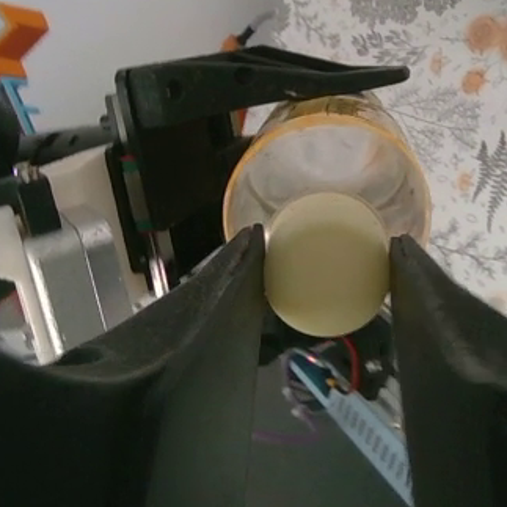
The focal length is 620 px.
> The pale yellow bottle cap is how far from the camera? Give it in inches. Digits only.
5.6
